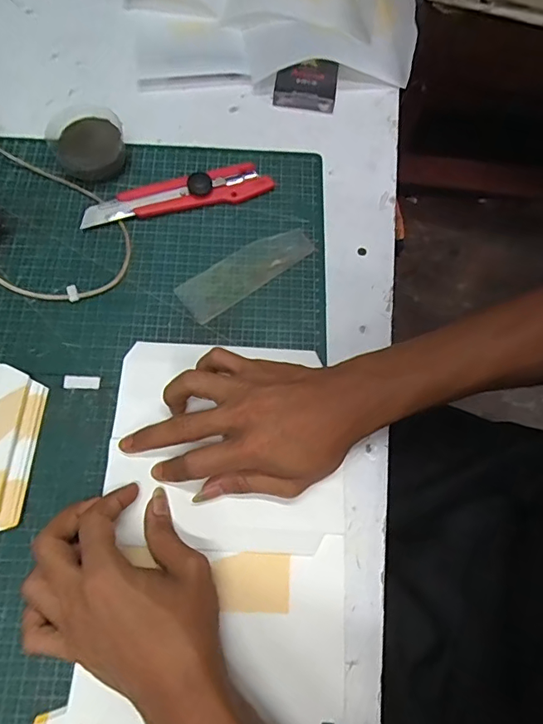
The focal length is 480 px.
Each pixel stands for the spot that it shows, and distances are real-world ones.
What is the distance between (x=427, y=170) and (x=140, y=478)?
88.2 centimetres

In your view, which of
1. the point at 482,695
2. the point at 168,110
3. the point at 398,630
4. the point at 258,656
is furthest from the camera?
the point at 168,110

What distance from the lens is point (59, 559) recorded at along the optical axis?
29.4 cm

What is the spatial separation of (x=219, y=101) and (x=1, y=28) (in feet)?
0.879

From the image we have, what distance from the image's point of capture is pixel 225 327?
396 mm

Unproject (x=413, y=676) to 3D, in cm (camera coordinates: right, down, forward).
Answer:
(11.4, 25.1, 38.2)

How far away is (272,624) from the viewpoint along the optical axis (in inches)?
12.60

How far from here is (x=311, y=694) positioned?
0.308 meters

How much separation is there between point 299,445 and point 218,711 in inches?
6.03

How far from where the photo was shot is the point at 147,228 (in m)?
0.429

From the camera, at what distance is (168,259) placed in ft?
1.374

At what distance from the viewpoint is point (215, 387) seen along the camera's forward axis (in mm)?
332

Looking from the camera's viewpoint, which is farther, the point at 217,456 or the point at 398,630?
the point at 398,630

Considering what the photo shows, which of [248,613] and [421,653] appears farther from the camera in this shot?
[421,653]

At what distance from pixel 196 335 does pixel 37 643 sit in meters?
0.234

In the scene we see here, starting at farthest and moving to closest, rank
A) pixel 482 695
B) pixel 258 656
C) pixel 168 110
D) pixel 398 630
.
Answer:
1. pixel 168 110
2. pixel 398 630
3. pixel 482 695
4. pixel 258 656

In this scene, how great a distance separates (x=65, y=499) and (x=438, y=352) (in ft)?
0.940

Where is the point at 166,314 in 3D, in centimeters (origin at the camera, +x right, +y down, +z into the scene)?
(-8.8, -4.0, 39.9)

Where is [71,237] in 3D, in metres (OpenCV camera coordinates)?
(-0.178, -0.111, 0.426)

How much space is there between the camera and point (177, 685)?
0.263m

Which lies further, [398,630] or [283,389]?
[398,630]

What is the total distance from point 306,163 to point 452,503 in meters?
0.352

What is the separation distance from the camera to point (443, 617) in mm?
401
